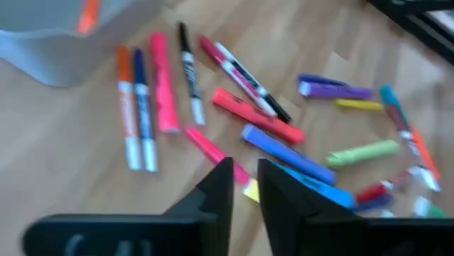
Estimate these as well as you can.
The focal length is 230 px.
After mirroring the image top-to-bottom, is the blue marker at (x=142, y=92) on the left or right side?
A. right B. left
B
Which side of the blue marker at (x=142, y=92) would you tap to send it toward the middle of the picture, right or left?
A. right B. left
B
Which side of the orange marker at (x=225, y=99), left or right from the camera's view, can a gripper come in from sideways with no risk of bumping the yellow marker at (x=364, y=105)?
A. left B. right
A
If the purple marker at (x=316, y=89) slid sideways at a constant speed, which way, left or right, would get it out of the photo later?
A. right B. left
B
